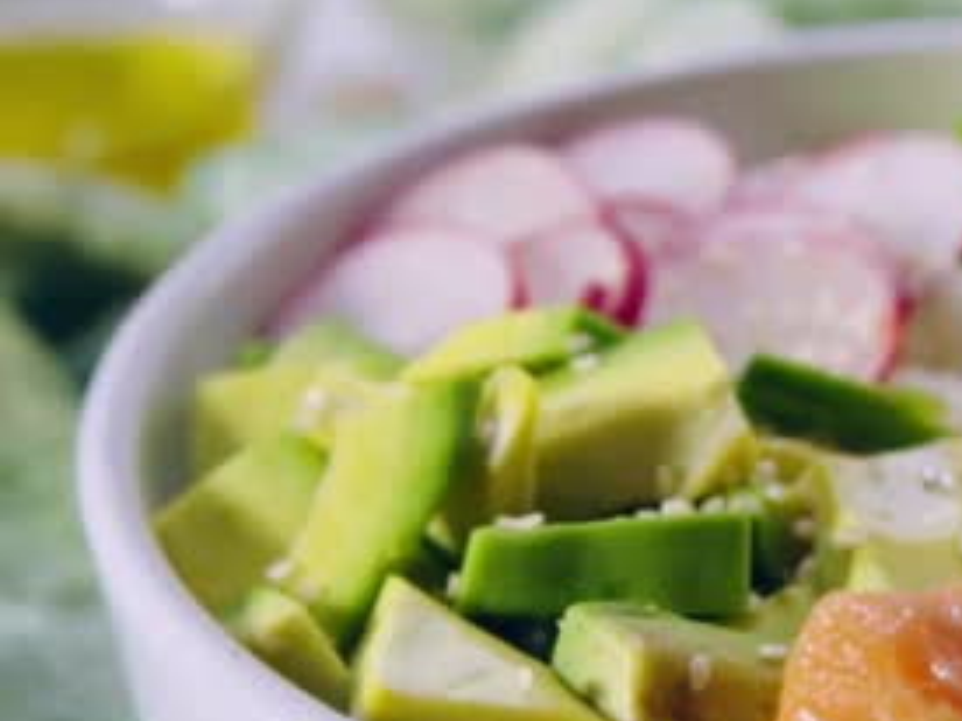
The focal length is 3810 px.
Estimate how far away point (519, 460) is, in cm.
31.1
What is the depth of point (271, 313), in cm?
36.2
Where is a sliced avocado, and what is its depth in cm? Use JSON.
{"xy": [512, 715], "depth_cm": 28.3}
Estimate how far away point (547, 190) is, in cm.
37.4
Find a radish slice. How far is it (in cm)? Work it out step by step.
Location: (785, 292)
Edges: (652, 271), (904, 316)
Span in pixels = sqrt((904 - 652)^2 + (316 - 271)^2) = 256 px
Actual span ≈ 2.4 cm
Distance from the camera = focal length * actual span / span in pixels = 3810 * 2.4 / 256 = 35.7 cm
